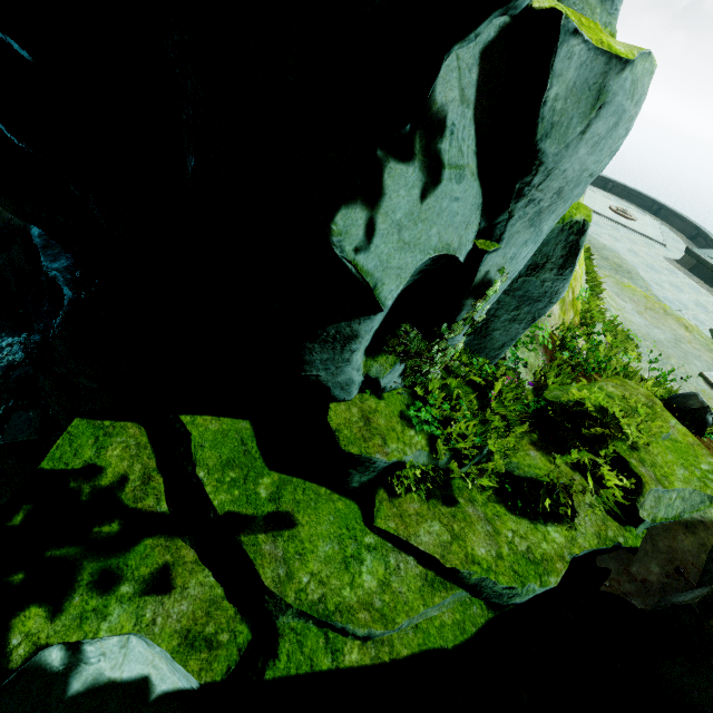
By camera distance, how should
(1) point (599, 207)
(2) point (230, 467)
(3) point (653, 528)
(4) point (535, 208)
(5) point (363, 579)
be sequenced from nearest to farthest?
(4) point (535, 208)
(5) point (363, 579)
(2) point (230, 467)
(3) point (653, 528)
(1) point (599, 207)

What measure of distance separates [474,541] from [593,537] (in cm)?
200

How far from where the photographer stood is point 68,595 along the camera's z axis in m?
3.82

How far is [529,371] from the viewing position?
740cm

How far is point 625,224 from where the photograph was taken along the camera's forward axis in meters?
22.5

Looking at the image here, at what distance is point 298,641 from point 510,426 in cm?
414

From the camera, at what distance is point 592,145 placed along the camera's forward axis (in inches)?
144

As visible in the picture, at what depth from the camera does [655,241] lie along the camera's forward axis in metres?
22.0

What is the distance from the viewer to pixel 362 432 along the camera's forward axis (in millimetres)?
4793

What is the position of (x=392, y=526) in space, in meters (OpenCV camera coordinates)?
(0.48, 2.27, 4.76)

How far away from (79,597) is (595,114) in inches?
281

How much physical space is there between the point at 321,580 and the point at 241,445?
206 centimetres

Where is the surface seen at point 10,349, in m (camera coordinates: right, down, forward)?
(-12.18, -0.26, 12.55)

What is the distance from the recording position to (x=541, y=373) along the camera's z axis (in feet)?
24.4

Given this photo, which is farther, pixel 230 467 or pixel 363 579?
pixel 230 467

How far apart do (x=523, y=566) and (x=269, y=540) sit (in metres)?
3.32

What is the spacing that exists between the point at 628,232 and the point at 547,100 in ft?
80.7

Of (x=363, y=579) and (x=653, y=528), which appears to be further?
(x=653, y=528)

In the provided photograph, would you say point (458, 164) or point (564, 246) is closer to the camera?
point (458, 164)

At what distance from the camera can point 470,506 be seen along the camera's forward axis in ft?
17.0

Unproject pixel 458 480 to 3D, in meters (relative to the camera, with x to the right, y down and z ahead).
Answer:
(1.57, 1.92, 5.50)

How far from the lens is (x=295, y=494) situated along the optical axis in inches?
191

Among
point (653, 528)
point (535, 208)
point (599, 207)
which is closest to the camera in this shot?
point (535, 208)
